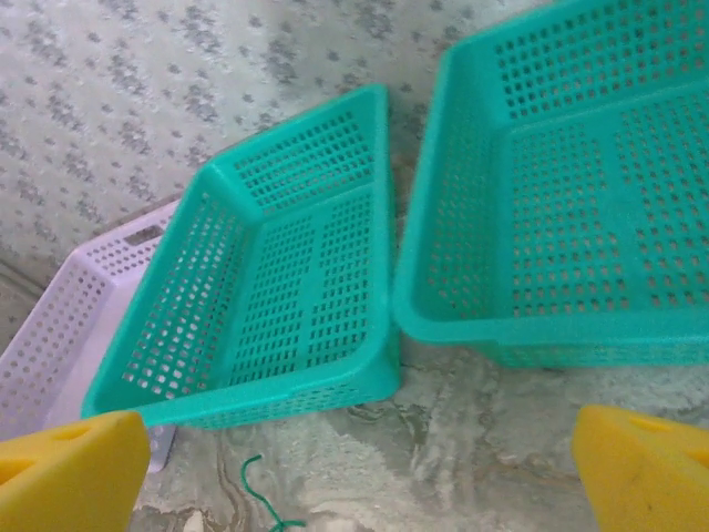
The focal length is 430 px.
**Question:** How far to the side of the end effector does the teal basket at [555, 246] lie?
**Answer:** Right 161 mm

**Question:** Looking down the gripper's axis, how far ahead of the tips is the teal basket at [555, 246]?
**Answer:** 252 mm

